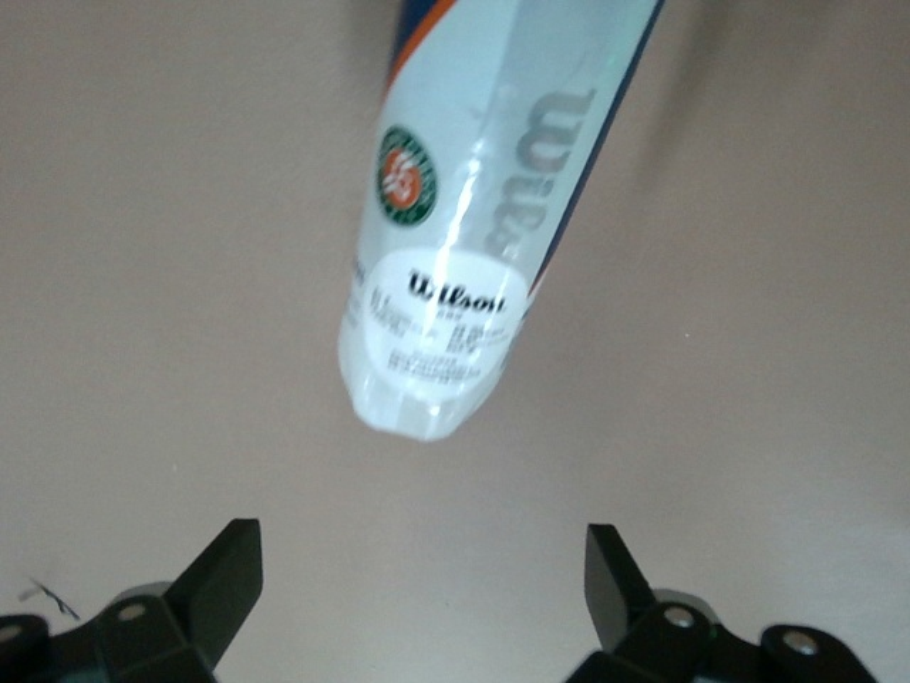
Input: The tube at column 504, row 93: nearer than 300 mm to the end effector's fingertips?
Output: yes
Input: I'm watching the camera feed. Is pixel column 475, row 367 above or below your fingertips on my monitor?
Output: above
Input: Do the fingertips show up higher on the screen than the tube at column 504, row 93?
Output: no
